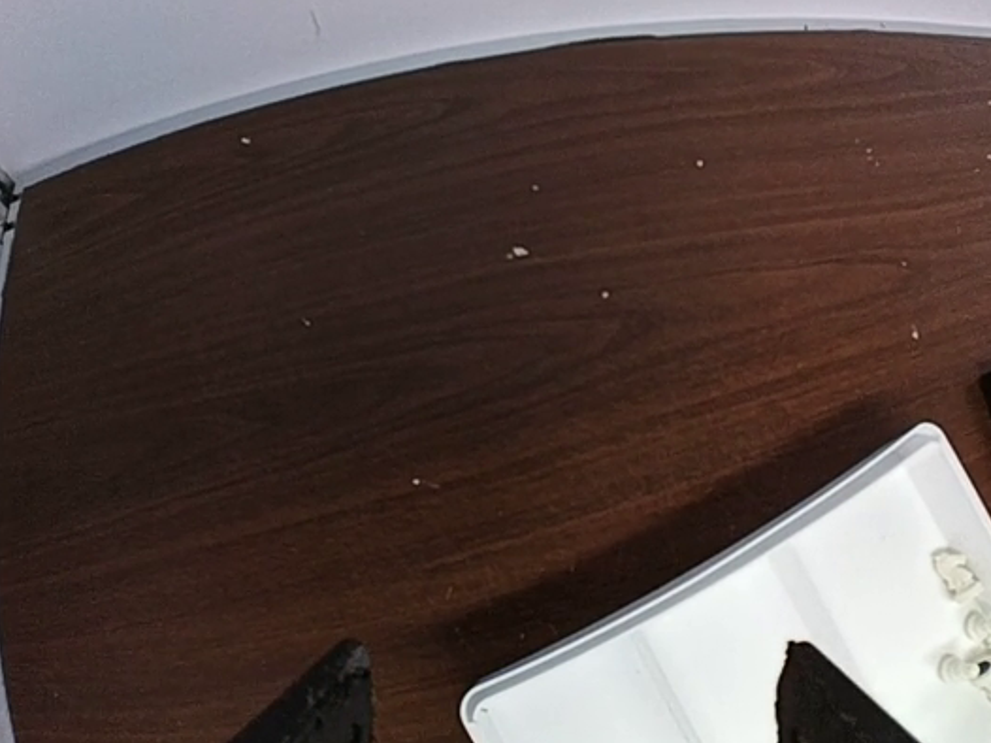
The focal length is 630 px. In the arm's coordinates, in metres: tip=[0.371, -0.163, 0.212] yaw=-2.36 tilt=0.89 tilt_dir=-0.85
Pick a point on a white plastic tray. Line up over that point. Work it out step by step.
White plastic tray: pixel (660, 694)
Where the gripper would land: (546, 658)
Offset right in the picture: about 0.055 m
Offset up in the picture: about -0.019 m
Picture right, in the arm's axes = (cos(yaw), sin(yaw)) = (cos(-2.36), sin(-2.36)) = (-0.710, -0.704)
Picture up, in the arm's axes = (-sin(yaw), cos(yaw)) = (0.704, -0.710)
Move = offset right * picture right + offset up * picture up = 0.055 * (-0.710, -0.704) + (-0.019) * (0.704, -0.710) = (-0.052, -0.025) m
Target = tip + move = (0.371, -0.163) + (-0.052, -0.025) = (0.319, -0.188) m
Distance to move = sqrt((-0.052)^2 + (-0.025)^2) = 0.058 m
Lined up to begin with (within 0.02 m)? 0.058 >= 0.02, so no
